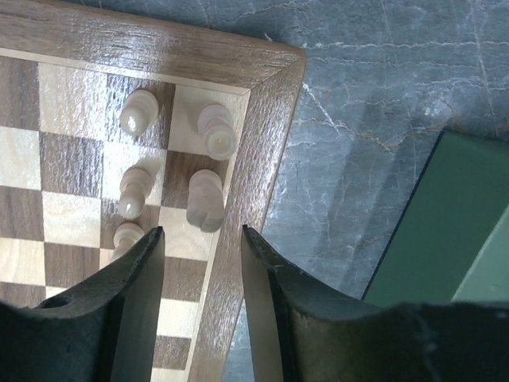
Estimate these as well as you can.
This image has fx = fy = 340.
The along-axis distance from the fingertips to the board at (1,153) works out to 1.5 inches.
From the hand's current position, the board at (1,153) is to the left.
